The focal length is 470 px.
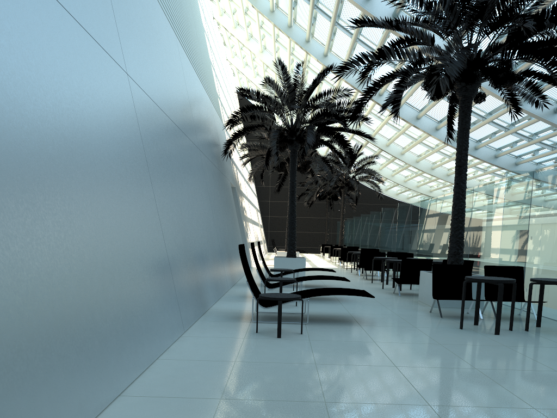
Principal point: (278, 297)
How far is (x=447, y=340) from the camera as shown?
6.20 metres

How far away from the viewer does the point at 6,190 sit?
2.71 meters

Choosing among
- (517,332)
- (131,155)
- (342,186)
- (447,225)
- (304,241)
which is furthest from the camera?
(304,241)

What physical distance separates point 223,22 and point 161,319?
84.0ft

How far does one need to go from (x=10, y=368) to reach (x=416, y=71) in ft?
28.5

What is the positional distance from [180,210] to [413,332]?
13.0 ft

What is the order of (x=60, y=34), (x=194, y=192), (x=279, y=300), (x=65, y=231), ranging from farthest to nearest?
(x=194, y=192), (x=279, y=300), (x=60, y=34), (x=65, y=231)

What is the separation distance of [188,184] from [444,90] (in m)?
4.61

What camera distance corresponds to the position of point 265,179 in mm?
39241

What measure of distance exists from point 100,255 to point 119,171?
131 cm

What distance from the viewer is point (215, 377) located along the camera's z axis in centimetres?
430

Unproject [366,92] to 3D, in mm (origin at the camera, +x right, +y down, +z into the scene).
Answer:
(1892, -4402, 10213)

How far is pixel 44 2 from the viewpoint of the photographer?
12.3 ft

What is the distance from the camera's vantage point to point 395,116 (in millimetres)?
8409

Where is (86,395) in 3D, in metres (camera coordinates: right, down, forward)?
(-1.29, 0.66, 3.19)

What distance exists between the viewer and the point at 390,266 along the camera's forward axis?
16772mm

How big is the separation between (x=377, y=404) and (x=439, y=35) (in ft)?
28.8

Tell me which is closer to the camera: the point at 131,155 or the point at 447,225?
the point at 131,155

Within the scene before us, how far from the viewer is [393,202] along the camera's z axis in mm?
39348

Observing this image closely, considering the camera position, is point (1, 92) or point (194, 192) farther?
point (194, 192)

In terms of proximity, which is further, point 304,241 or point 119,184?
point 304,241

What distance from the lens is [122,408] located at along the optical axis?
3473 millimetres

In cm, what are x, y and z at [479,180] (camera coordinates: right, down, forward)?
(1137, -657, 2682)
